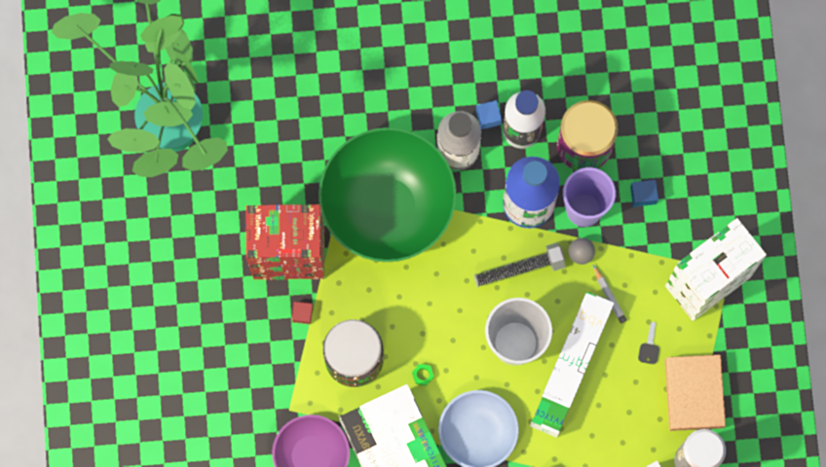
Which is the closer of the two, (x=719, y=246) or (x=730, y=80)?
(x=719, y=246)

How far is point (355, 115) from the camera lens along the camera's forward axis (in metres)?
3.60

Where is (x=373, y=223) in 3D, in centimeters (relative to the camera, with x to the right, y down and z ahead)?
(-5.3, -1.4, 357.0)

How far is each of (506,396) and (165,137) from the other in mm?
564

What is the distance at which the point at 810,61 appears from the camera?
4.49 metres

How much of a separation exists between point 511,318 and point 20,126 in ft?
4.14

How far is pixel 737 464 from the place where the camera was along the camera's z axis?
3.51 meters

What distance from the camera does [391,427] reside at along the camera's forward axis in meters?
3.46

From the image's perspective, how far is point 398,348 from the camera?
354.2 centimetres

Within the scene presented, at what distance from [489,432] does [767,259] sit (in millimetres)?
438

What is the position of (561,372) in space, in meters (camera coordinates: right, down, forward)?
(0.194, 0.181, 3.491)

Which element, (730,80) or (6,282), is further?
(6,282)

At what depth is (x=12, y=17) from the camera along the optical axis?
4505 millimetres

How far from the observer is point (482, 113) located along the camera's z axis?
3576 millimetres

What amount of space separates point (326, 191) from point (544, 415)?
0.41 metres

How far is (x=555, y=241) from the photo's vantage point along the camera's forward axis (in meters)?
3.57

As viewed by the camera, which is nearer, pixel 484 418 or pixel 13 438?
pixel 484 418

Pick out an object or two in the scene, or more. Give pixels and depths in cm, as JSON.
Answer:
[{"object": "cube", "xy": [488, 115], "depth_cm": 357.5}, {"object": "bowl", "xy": [478, 429], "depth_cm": 351.7}]
